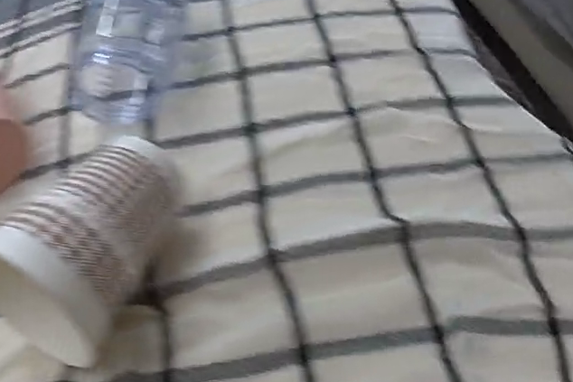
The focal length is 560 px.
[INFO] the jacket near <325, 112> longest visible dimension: Not visible.
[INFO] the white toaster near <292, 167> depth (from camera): No white toaster in this image.
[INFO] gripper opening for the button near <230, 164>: Not in frame.
